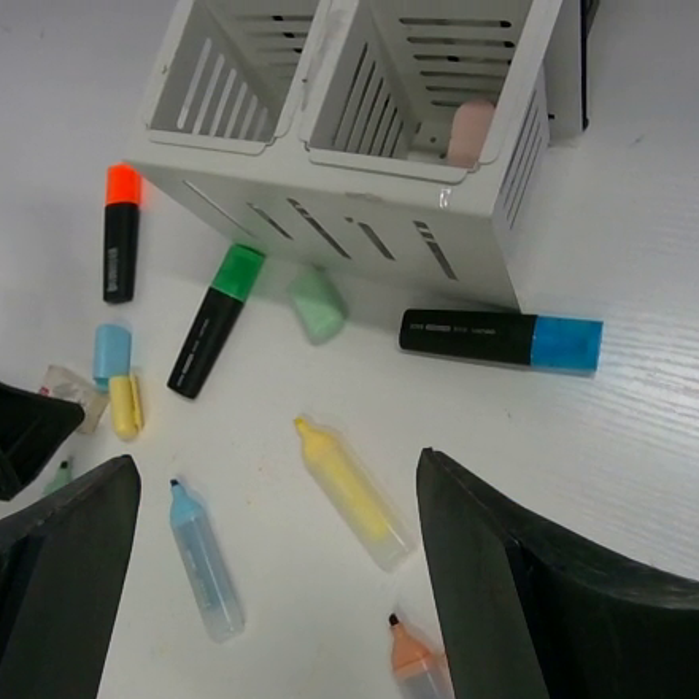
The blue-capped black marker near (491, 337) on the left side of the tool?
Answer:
no
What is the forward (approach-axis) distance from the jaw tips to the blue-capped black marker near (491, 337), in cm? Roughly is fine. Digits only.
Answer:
15
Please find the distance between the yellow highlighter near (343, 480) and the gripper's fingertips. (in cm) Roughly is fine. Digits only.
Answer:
21
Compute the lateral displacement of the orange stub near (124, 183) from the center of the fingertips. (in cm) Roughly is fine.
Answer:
12 to the left
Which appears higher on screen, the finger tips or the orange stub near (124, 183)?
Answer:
the orange stub near (124, 183)
